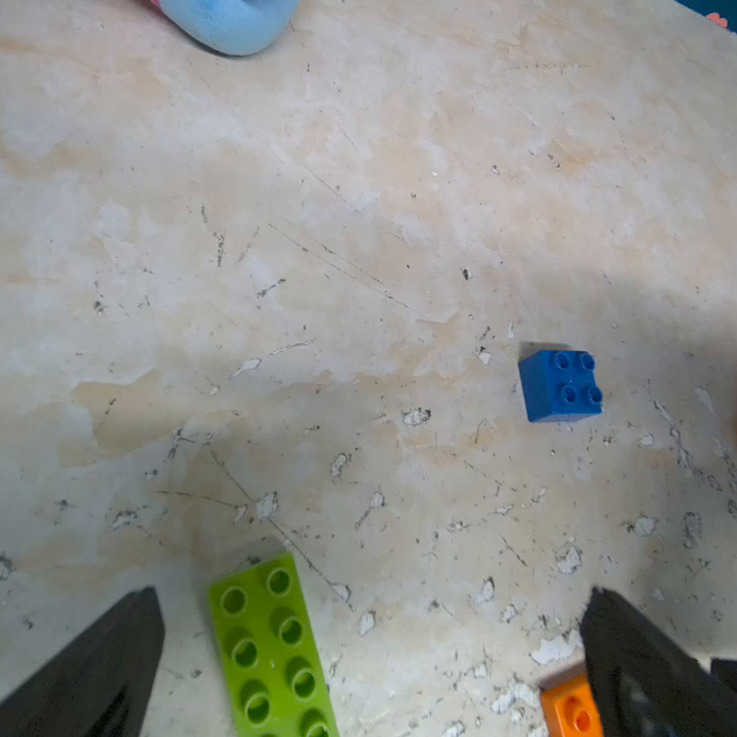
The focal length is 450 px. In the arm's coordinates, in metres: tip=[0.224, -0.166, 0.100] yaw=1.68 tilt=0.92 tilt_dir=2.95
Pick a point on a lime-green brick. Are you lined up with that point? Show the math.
Lime-green brick: at (278, 692)
Spot straight below the gripper: (301, 590)
Offset right in the picture ≈ -0.005 m
Offset up in the picture ≈ -0.030 m
Picture right, in the arm's axes = (cos(yaw), sin(yaw)) = (cos(1.68), sin(1.68)) = (-0.109, 0.994)
Picture up, in the arm's axes = (-sin(yaw), cos(yaw)) = (-0.994, -0.109)
Move = offset right × picture right + offset up × picture up = -0.005 × (-0.109, 0.994) + (-0.030) × (-0.994, -0.109) = (0.030, -0.002) m
Target = tip + move = (0.224, -0.166) + (0.030, -0.002) = (0.254, -0.168) m
Length of the move = √(0.030² + (-0.002)²) = 0.030 m
Lined up (within 0.02 m)? 0.030 ≥ 0.02, so no
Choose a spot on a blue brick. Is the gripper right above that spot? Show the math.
Blue brick: at (559, 383)
Spot straight below the gripper: (301, 590)
Offset right in the picture ≈ 0.122 m
Offset up in the picture ≈ 0.085 m
Picture right, in the arm's axes = (cos(yaw), sin(yaw)) = (cos(1.68), sin(1.68)) = (-0.109, 0.994)
Picture up, in the arm's axes = (-sin(yaw), cos(yaw)) = (-0.994, -0.109)
Move = offset right × picture right + offset up × picture up = 0.122 × (-0.109, 0.994) + 0.085 × (-0.994, -0.109) = (-0.098, 0.112) m
Target = tip + move = (0.224, -0.166) + (-0.098, 0.112) = (0.126, -0.054) m
Length of the move = √((-0.098)² + 0.112²) = 0.149 m
Lined up (within 0.02 m)? 0.149 ≥ 0.02, so no
